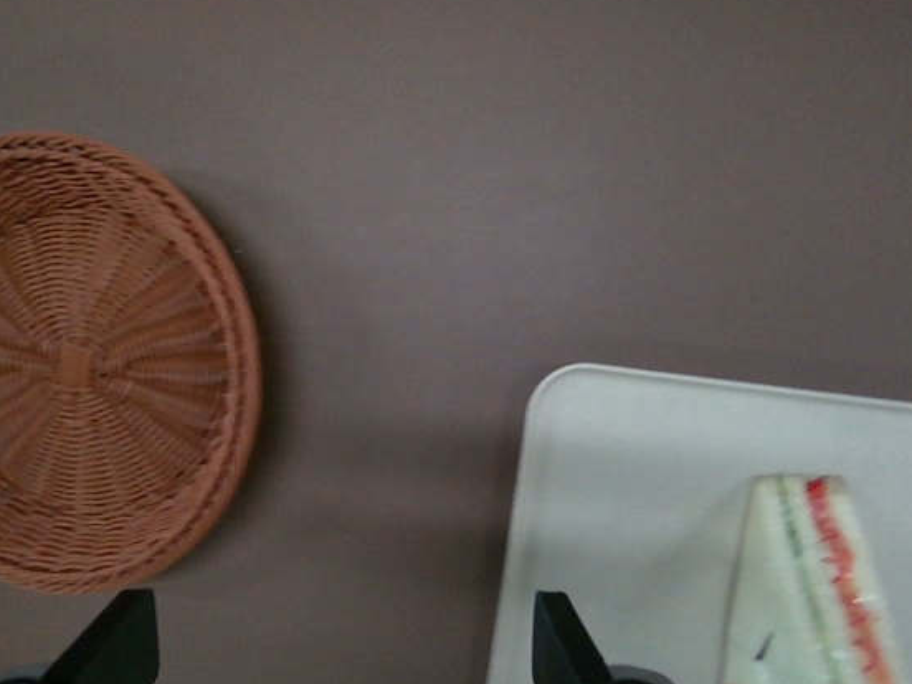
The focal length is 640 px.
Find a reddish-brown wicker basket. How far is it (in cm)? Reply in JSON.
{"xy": [55, 400], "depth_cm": 45.4}
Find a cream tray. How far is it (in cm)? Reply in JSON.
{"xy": [607, 484], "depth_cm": 40.4}
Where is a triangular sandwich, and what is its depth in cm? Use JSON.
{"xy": [825, 607], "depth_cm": 32.9}
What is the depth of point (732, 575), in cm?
39.8
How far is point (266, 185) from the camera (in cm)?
42.1
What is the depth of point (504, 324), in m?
0.405
